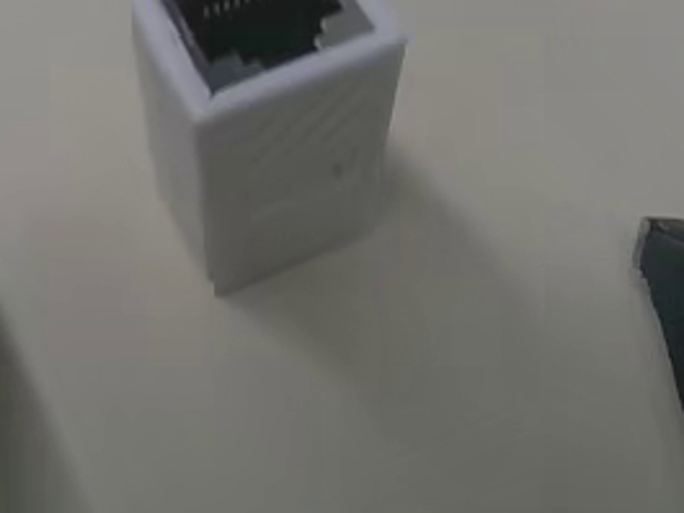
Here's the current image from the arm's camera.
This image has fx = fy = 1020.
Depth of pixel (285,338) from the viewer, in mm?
Looks like 109 mm.
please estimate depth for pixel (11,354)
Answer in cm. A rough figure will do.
Depth: 10 cm.
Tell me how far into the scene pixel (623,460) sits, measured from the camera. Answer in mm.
Its depth is about 106 mm.
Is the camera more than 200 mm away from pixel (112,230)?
no
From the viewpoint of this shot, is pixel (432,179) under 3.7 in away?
no
